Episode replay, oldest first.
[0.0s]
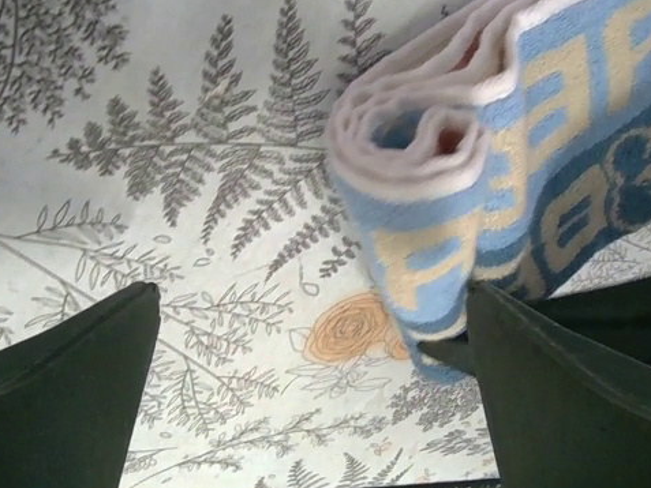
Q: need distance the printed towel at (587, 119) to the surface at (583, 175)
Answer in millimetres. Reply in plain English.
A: That's roughly 25 mm.
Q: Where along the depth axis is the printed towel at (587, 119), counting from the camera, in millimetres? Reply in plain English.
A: Its depth is about 193 mm.
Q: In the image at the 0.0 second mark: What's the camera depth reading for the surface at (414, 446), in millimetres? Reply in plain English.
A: Depth: 343 mm.
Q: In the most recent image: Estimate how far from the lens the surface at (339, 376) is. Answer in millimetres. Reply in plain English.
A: 260 mm or so.
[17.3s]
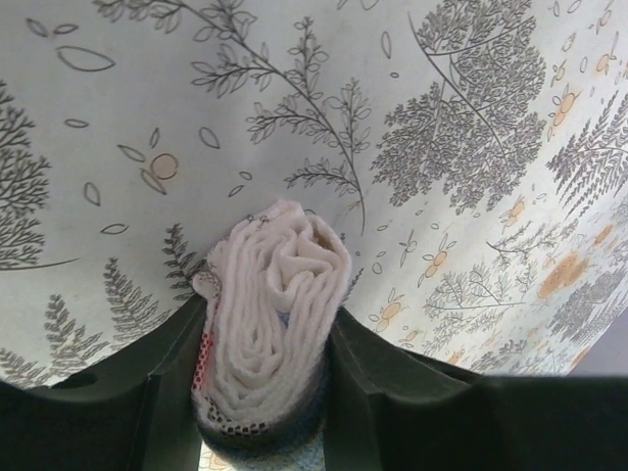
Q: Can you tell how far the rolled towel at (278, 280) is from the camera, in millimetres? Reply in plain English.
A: The rolled towel at (278, 280) sits about 115 mm away.
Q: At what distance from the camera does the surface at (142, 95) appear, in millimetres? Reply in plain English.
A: It's roughly 99 mm from the lens.
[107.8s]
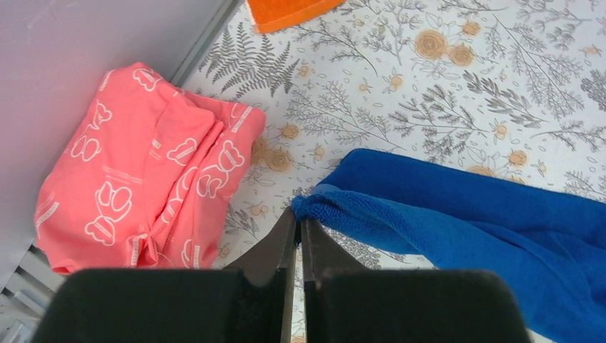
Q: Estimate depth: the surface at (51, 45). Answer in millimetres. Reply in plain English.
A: It's roughly 278 mm from the lens.
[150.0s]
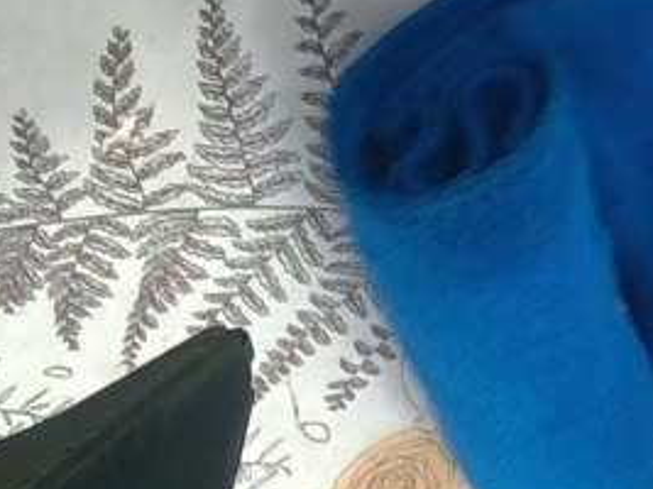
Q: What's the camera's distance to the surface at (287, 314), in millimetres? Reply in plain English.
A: That's 225 mm.
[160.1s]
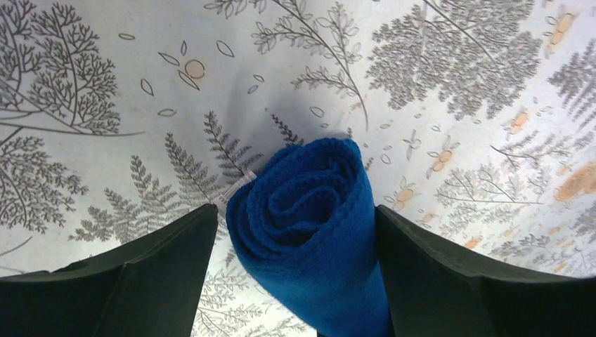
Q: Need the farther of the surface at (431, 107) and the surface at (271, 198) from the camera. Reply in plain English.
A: The more distant is the surface at (431, 107).
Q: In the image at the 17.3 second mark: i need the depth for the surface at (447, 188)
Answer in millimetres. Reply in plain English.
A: The camera is 202 mm from the surface at (447, 188).
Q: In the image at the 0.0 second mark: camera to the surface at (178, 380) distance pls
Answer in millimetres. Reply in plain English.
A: 215 mm or so.
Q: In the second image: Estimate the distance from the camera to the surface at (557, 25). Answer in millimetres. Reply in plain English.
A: Around 184 mm.
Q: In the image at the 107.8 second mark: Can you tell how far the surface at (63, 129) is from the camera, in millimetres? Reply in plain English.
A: 337 mm or so.
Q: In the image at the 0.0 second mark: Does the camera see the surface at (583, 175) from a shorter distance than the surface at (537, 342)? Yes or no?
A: no
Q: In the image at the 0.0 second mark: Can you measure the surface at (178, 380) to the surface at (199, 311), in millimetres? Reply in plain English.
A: Just about 35 mm.
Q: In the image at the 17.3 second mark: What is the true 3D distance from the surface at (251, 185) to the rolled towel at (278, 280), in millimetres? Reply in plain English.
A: It's about 34 mm.
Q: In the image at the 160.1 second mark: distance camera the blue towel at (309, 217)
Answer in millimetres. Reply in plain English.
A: Its depth is about 143 mm.
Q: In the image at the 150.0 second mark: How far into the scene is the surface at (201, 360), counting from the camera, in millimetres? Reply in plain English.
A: Close to 136 mm.
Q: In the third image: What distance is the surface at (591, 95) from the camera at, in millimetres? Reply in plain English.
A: I'd estimate 366 mm.
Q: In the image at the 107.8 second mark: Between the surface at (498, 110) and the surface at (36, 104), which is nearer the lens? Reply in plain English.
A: I'd say the surface at (36, 104).
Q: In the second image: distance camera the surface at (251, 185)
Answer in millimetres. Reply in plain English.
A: It's about 133 mm away.
